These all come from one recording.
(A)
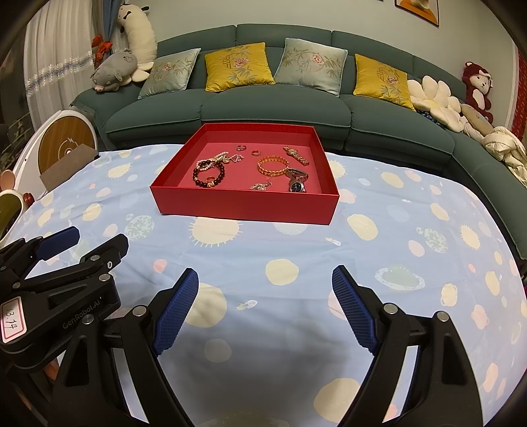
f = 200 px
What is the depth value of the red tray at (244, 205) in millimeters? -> 245 mm.
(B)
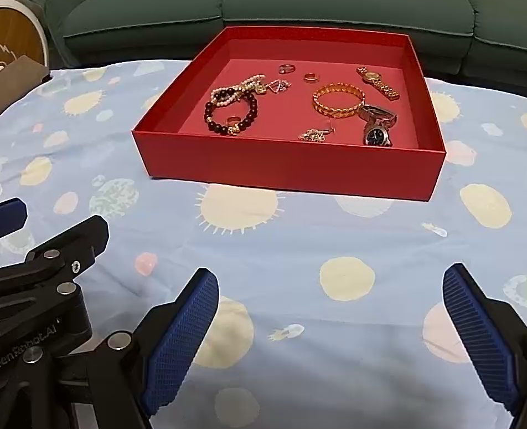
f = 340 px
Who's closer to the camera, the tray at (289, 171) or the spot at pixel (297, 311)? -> The spot at pixel (297, 311).
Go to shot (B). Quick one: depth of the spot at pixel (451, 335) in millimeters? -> 173 mm.
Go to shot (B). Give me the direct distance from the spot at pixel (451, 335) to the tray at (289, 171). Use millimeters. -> 159 mm.
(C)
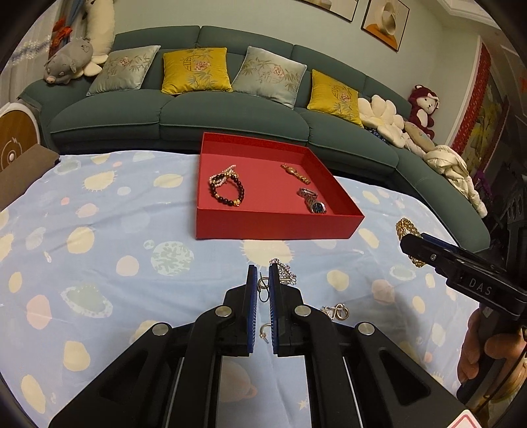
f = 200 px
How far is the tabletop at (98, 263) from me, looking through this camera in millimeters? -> 175 mm.
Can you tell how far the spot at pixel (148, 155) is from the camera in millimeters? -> 353 mm.
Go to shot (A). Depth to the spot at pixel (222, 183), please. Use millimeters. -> 322 mm.
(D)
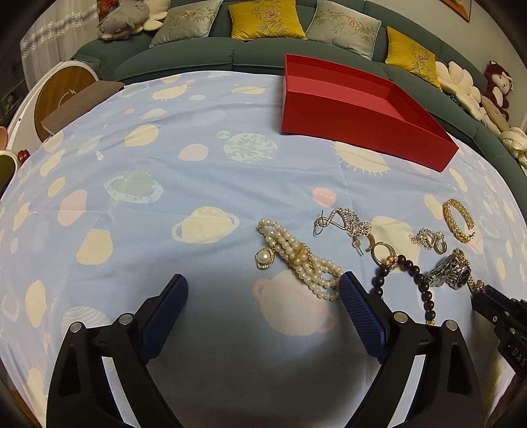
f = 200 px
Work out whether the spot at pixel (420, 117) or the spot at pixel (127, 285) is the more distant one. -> The spot at pixel (420, 117).
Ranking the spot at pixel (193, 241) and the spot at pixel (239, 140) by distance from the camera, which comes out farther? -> The spot at pixel (239, 140).
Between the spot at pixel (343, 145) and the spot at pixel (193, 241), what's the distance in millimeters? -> 179 mm.
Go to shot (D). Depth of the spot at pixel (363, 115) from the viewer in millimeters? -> 168 mm.
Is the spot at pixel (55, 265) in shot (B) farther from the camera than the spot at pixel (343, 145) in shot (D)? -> Nope.
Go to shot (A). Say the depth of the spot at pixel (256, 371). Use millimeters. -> 134 mm.
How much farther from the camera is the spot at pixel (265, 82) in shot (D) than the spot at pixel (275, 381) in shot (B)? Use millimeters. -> 121 mm.
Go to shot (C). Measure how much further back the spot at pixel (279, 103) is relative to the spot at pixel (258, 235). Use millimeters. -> 856 mm.
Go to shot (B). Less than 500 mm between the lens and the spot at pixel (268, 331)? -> Yep.
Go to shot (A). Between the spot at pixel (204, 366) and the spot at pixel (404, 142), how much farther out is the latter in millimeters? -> 631 mm.
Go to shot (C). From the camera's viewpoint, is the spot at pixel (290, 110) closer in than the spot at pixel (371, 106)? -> Yep.
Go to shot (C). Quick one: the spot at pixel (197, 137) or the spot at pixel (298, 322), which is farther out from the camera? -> The spot at pixel (197, 137).
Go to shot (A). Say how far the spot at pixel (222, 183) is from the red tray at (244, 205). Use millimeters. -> 97 mm.
